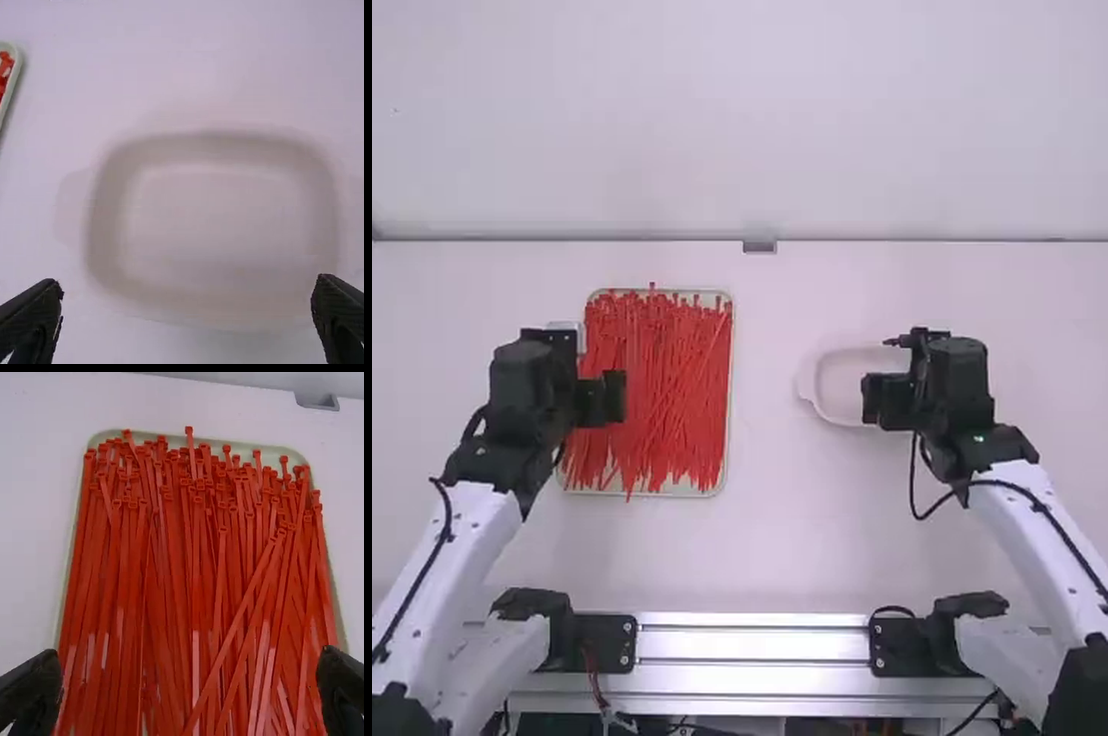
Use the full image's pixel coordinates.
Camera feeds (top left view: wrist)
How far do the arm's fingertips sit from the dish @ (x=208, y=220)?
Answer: about 6.1 in
